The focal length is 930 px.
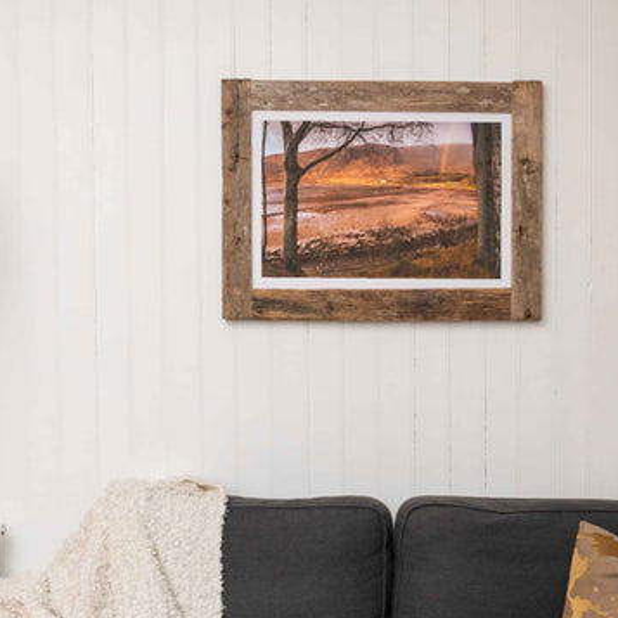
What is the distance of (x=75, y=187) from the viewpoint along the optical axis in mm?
2689

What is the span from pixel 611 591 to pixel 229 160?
1504mm

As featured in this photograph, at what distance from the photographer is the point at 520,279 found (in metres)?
2.58

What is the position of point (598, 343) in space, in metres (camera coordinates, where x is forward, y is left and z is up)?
(2.59, -0.82, -0.10)

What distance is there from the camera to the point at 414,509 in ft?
7.70

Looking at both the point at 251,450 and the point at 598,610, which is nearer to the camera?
the point at 598,610

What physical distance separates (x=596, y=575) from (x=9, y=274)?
176cm

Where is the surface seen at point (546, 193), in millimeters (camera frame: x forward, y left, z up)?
(2613, -666, 325)

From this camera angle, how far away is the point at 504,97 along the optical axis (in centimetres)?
260

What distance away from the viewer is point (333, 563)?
7.47ft

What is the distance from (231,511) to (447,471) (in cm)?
63

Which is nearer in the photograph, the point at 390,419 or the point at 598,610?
the point at 598,610

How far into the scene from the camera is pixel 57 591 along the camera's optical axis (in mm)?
2256

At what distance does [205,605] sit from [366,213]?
3.69ft

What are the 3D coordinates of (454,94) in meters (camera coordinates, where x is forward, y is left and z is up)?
(2.60, -0.40, 0.59)

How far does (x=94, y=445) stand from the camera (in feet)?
8.75

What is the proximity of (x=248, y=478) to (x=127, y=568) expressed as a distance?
0.49 meters

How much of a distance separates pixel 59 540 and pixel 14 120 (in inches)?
46.5

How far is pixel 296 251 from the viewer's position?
2.62m

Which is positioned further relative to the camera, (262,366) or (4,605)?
(262,366)

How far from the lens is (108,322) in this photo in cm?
268
